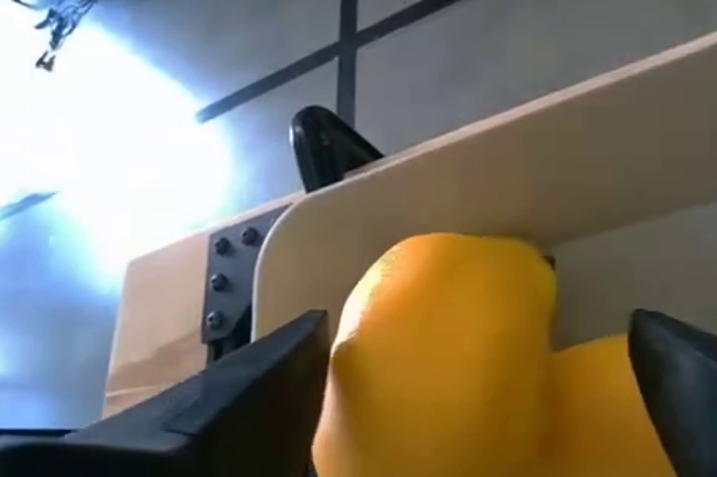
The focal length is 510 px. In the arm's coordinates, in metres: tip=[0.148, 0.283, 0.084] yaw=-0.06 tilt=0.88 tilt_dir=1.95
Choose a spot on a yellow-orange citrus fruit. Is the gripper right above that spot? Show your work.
Yellow-orange citrus fruit: at (431, 365)
Where the gripper would land: (489, 334)
Gap right in the image ≈ -0.010 m
Gap up in the image ≈ -0.007 m
Image right, in the arm's axes = (cos(yaw), sin(yaw)) = (cos(-0.06), sin(-0.06)) = (0.998, -0.060)
Image up, in the arm's axes = (-sin(yaw), cos(yaw)) = (0.060, 0.998)
Move = gap right · image right + gap up · image up = -0.010 · (0.998, -0.060) + (-0.007) · (0.060, 0.998) = (-0.010, -0.006) m
New position = tip + move = (0.148, 0.283) + (-0.010, -0.006) = (0.138, 0.277) m
Length of the move = √((-0.010)² + (-0.006)²) = 0.012 m
Lined up (within 0.02 m)? 0.012 < 0.02, so yes
